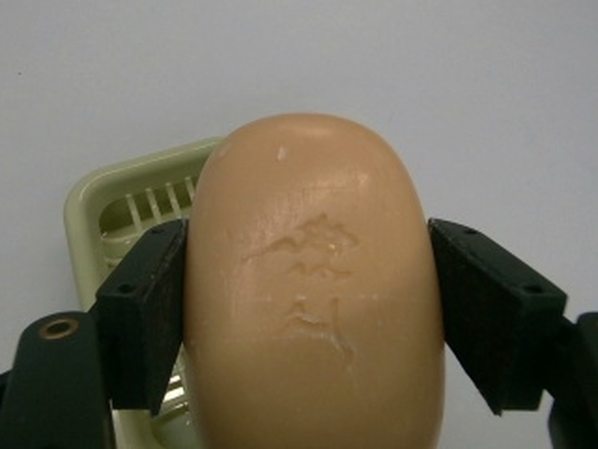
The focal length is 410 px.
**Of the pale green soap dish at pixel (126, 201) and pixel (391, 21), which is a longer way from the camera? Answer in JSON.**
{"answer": "pixel (391, 21)"}

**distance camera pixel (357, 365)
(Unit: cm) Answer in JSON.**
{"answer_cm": 7.4}

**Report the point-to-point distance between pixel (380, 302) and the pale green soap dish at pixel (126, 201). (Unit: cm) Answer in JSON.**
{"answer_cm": 13.1}

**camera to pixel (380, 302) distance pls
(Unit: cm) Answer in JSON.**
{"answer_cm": 7.8}

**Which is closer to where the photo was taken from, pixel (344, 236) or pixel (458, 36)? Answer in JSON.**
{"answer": "pixel (344, 236)"}

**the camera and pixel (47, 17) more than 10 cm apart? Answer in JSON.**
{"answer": true}

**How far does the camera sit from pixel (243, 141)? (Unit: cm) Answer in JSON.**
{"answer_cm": 9.0}

